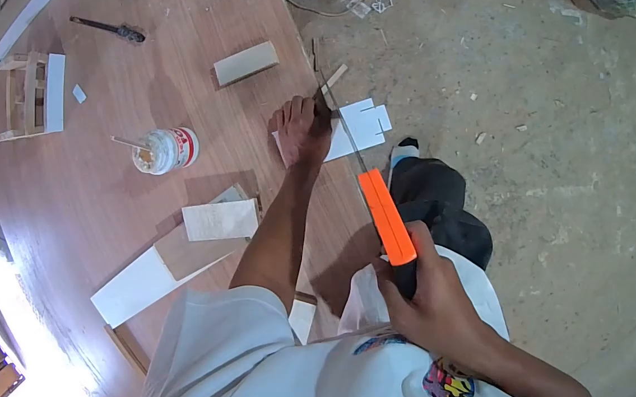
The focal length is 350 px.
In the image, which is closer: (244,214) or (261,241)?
(261,241)

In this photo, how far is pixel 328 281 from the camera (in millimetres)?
672

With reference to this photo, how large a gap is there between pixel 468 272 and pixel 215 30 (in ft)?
2.066

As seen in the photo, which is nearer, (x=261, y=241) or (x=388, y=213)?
(x=388, y=213)

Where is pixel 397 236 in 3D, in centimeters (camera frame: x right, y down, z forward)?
(6.5, 3.2, 27.8)

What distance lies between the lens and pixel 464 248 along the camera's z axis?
496 mm

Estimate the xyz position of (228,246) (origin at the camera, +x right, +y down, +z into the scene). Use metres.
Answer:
(-0.174, 0.093, 0.648)

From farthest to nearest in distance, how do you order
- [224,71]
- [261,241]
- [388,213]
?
1. [224,71]
2. [261,241]
3. [388,213]

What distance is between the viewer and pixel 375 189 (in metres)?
0.324

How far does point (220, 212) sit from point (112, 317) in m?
0.522

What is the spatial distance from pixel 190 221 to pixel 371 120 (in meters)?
0.385

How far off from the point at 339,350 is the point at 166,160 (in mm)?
433

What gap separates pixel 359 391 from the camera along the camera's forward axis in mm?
219

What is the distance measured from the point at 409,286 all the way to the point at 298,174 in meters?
0.299

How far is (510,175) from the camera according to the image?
4.208 ft

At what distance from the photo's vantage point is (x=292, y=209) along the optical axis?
1.537 feet

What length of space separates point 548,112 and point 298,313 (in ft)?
4.250

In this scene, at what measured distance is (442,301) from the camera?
0.853ft

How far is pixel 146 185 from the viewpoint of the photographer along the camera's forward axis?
0.696 metres

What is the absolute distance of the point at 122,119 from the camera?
67.6 cm

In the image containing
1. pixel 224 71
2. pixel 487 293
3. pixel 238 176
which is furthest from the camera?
pixel 238 176

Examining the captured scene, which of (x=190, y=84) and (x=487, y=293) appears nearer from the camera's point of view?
(x=487, y=293)

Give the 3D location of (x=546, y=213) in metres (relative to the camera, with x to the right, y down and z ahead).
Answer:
(1.011, 0.070, 1.295)
